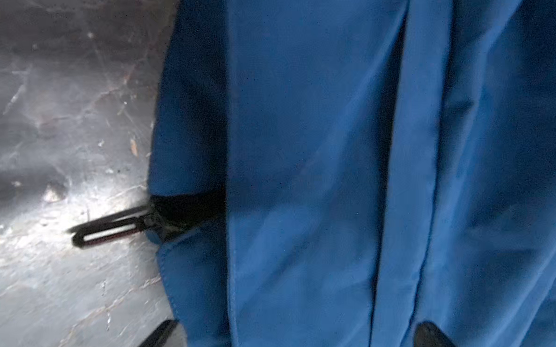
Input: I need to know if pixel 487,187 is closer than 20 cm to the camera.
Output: Yep.
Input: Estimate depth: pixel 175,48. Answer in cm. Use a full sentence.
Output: From the lens, pixel 175,48 is about 12.3 cm away.
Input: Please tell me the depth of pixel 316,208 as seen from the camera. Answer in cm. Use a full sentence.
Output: The depth of pixel 316,208 is 10.9 cm.
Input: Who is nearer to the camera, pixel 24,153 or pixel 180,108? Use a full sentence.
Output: Looking at pixel 24,153 and pixel 180,108, the camera sits closer to pixel 24,153.
